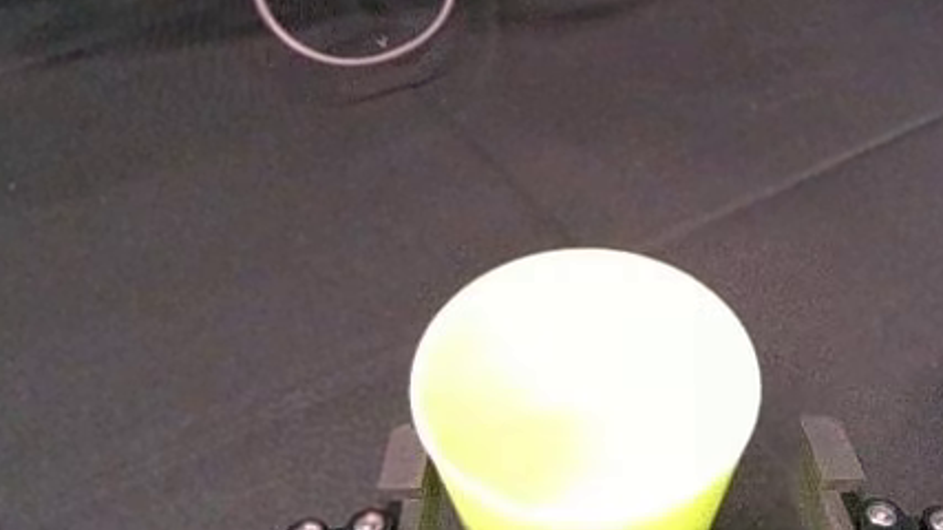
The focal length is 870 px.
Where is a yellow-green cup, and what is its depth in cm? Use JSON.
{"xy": [584, 385], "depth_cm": 18.2}
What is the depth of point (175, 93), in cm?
39.1
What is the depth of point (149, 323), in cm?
28.8
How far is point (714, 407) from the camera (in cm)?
16.9
